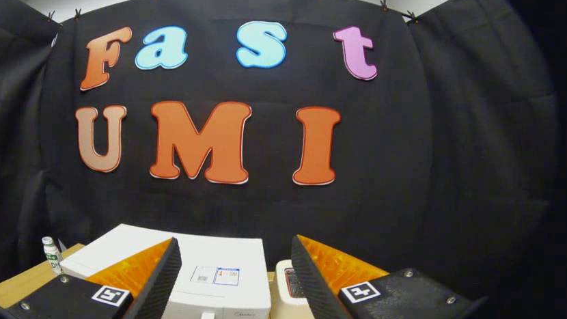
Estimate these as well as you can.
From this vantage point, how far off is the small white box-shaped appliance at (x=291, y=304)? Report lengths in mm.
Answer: 364
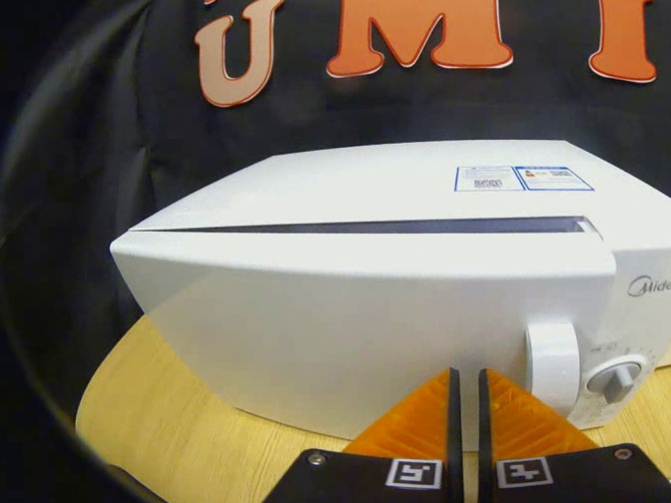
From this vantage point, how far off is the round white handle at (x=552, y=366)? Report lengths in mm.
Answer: 105
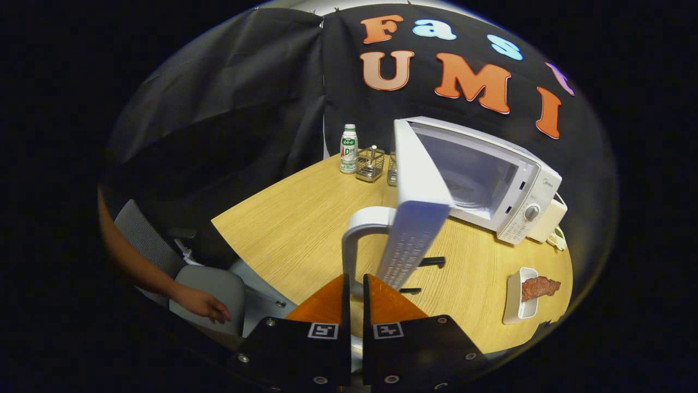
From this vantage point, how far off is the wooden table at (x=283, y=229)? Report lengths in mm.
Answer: 404
